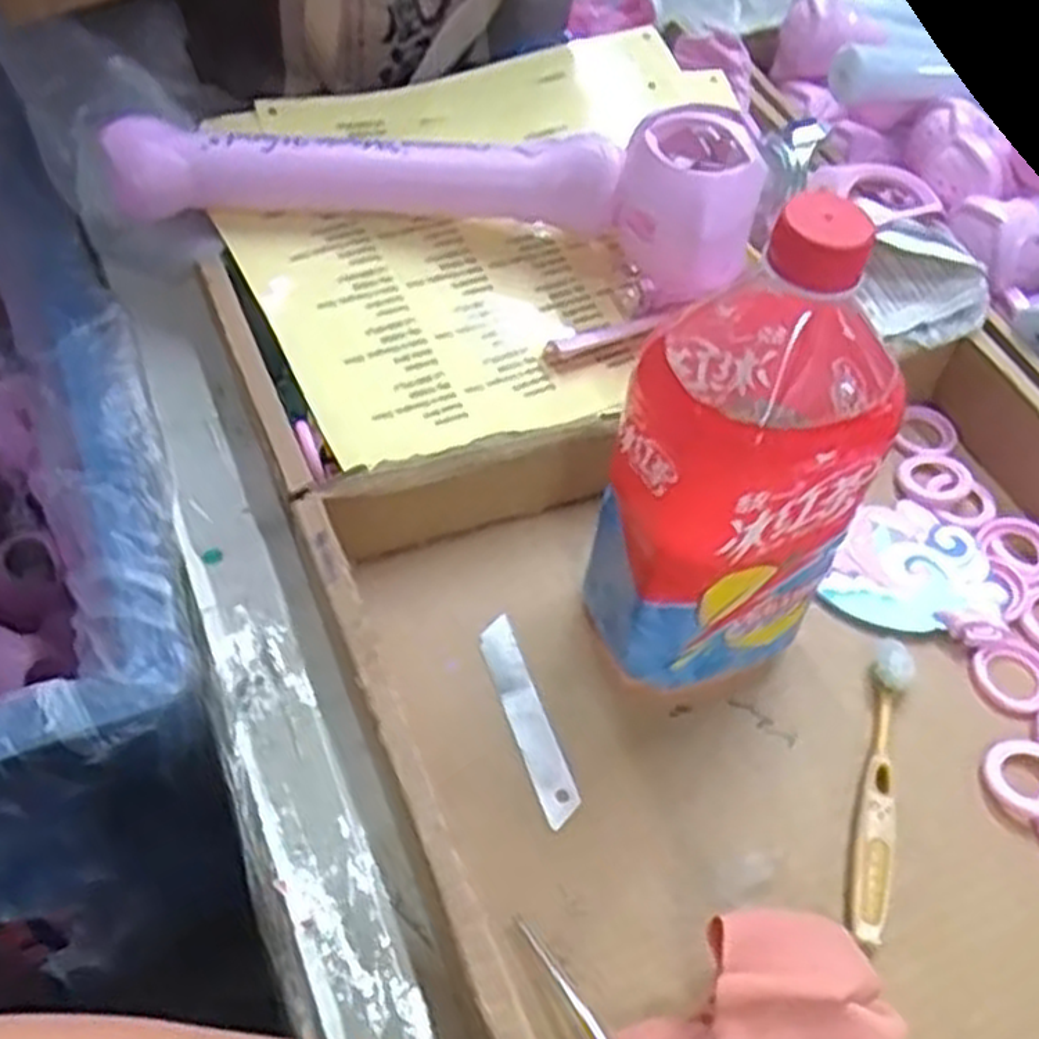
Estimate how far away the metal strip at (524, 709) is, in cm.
45.1
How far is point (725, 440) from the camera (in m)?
0.368
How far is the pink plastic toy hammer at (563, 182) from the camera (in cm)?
54.8
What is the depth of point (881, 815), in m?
0.433
